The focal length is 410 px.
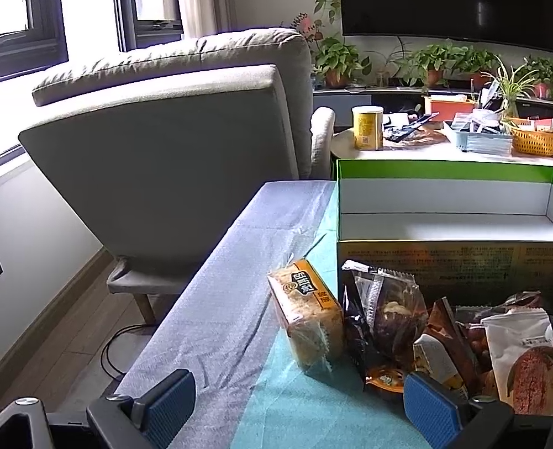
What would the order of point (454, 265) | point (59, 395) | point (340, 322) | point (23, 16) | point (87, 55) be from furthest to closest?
point (87, 55) > point (23, 16) > point (59, 395) > point (454, 265) > point (340, 322)

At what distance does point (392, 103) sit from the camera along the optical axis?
96.08 inches

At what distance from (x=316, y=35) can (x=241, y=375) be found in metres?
2.614

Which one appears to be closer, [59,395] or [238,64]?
[238,64]

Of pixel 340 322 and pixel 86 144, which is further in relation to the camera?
pixel 86 144

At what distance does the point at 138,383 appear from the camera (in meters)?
0.269

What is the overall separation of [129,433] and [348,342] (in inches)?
7.91

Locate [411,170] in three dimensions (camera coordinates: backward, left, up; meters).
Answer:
(-0.462, -0.155, 0.066)

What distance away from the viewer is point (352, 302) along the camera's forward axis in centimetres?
27.0

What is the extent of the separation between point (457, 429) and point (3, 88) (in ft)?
4.908

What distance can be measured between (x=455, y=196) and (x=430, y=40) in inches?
95.35

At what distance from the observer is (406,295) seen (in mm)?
244

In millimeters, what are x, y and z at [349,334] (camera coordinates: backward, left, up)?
(-257, -47, -70)

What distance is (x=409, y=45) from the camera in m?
2.472

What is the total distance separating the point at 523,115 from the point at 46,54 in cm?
263.3

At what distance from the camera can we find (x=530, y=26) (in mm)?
2177

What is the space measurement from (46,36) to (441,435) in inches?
65.16

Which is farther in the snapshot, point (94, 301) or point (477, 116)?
point (94, 301)

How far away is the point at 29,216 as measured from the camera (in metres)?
1.137

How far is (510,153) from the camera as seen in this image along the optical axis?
100.5 centimetres

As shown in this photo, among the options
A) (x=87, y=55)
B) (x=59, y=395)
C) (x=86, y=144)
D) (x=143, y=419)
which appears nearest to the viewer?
(x=143, y=419)

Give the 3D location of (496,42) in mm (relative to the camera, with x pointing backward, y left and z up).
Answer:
(-2294, -1426, 1266)

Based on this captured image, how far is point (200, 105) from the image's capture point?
2.201 ft
